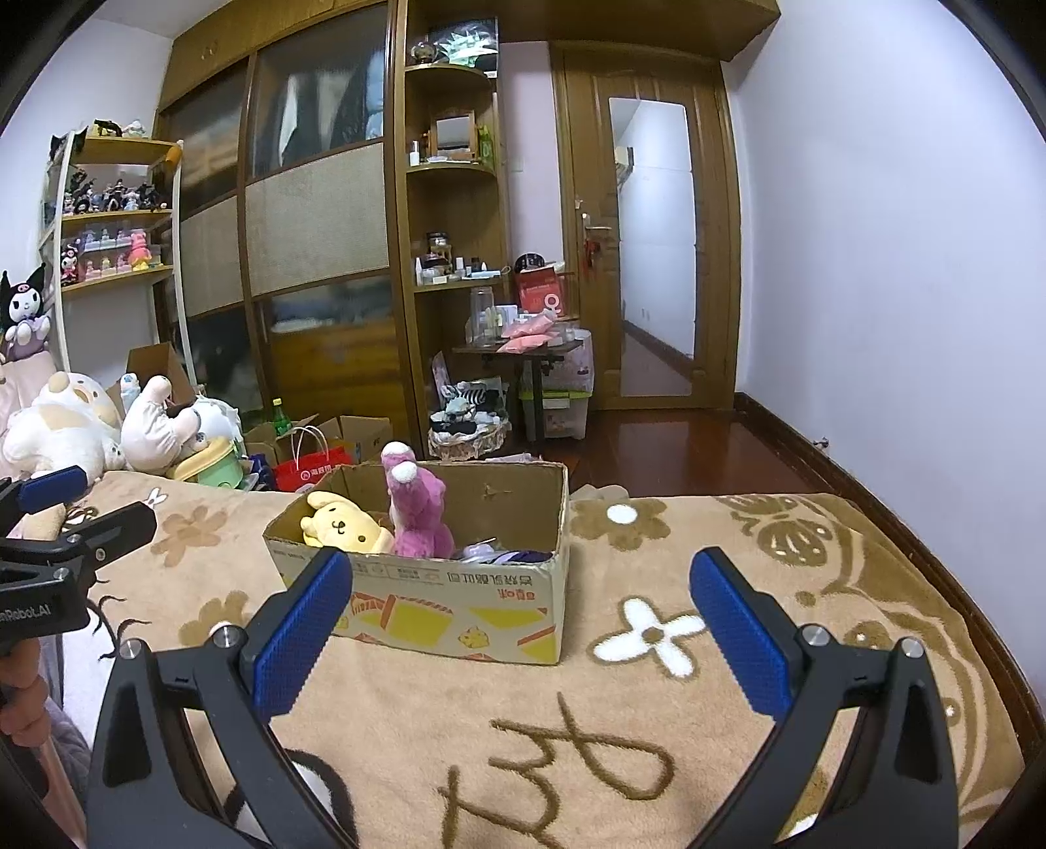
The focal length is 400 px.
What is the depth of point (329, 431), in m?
1.36
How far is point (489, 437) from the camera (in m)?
1.38
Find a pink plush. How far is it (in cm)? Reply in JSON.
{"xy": [416, 490], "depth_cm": 29.0}
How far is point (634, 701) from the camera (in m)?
0.24
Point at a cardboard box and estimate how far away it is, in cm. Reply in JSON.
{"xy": [448, 608], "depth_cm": 26.7}
